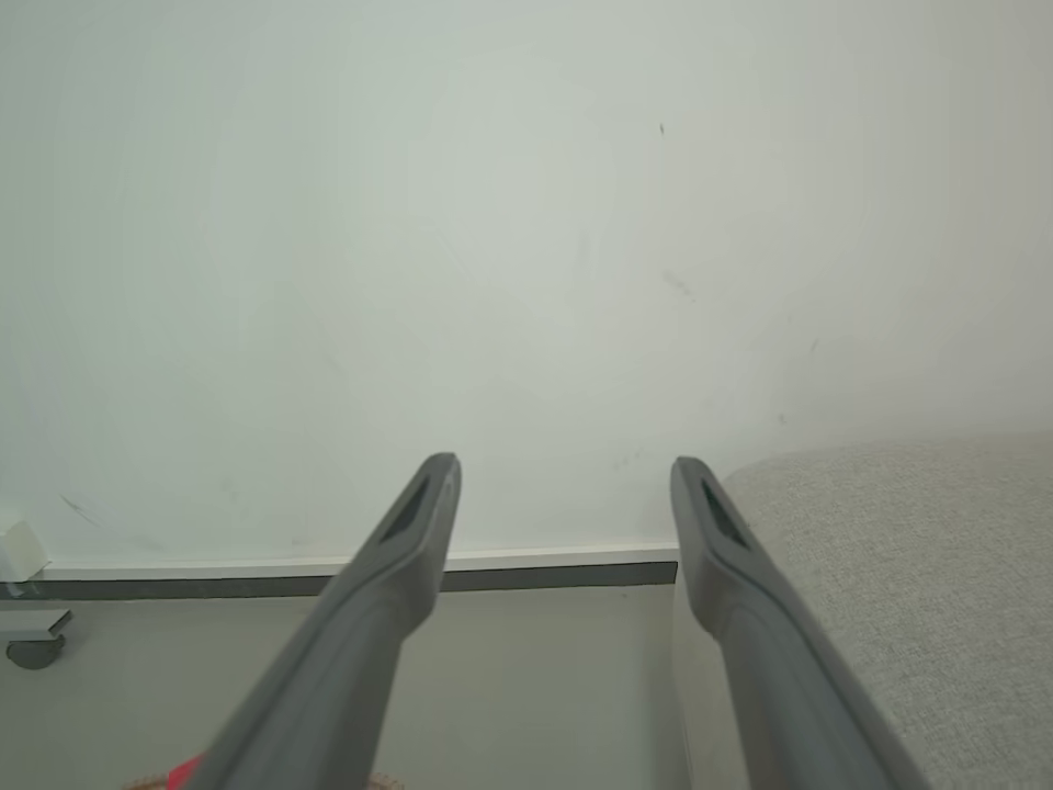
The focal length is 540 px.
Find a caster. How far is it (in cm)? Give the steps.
Pixel: (29, 654)
Endpoints: (9, 658), (62, 650)
Size in the image = √((62 - 9)² + (658 - 650)²) = 54 px
Real size ≈ 6.9 cm
Depth = focal length · real size / size in the image = 540 · 6.9 / 54 = 69.0 cm
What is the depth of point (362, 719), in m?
0.068
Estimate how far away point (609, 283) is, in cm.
61.2
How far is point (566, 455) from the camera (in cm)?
71.7
